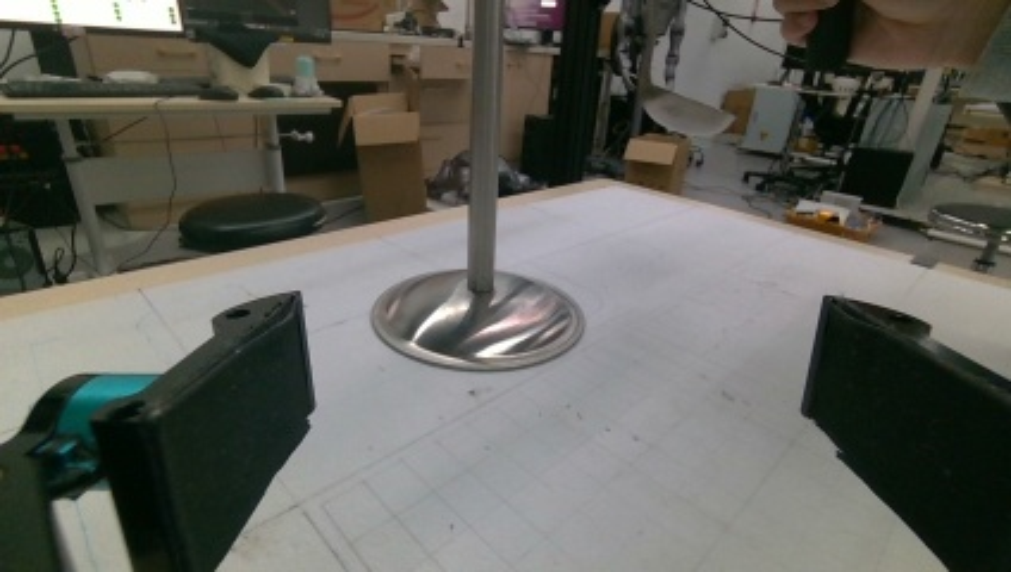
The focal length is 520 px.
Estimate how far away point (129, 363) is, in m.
0.29
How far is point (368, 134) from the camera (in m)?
2.25
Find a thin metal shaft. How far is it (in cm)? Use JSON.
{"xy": [485, 106], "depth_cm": 32.6}
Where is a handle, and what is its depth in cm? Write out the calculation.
Location: (830, 39)
Opposite edges: (812, 33), (850, 37)
Size in the image = √((850 - 812)² + (37 - 33)²) = 38 px
True size ≈ 2.3 cm
Depth = focal length × true size / size in the image = 520 × 2.3 / 38 = 31.5 cm
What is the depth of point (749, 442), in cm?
26.8
